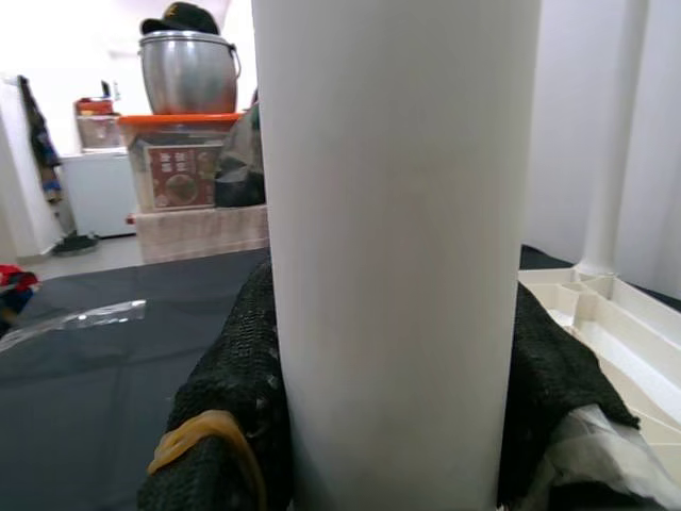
> Which is more close to camera, the surface at column 491, row 451 or the surface at column 133, row 332?
Options: the surface at column 133, row 332 | the surface at column 491, row 451
the surface at column 491, row 451
> what depth is the white cylindrical table leg seen at column 395, row 244 at
Options: 0.032 m | 0.019 m | 0.056 m
0.056 m
> Could you tell me how far apart the surface at column 133, row 332 and the white cylindrical table leg seen at column 395, row 244 really are?
Options: 2.226 m | 0.510 m | 0.834 m | 1.362 m
0.510 m
> Find the distance between the surface at column 420, row 52 and the camera.
Options: 0.053 m | 0.025 m | 0.112 m | 0.240 m
0.053 m
